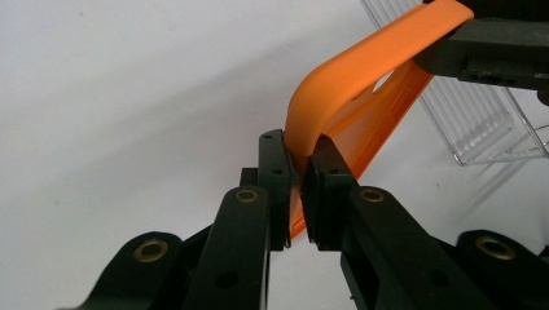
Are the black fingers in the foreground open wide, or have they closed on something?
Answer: They have closed on the edge of an orange object.
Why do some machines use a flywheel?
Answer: A flywheel stores rotational energy and helps keep the machine's speed steady.
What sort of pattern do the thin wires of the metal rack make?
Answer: They make a pattern of closely spaced parallel lines.
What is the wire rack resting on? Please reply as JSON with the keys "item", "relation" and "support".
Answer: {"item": "wire rack", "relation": "on", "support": "white surface"}
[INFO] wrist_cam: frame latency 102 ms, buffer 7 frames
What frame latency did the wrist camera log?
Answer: The logged frame latency was 102 ms.
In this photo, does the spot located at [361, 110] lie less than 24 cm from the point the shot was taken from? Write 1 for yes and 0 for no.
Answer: 1
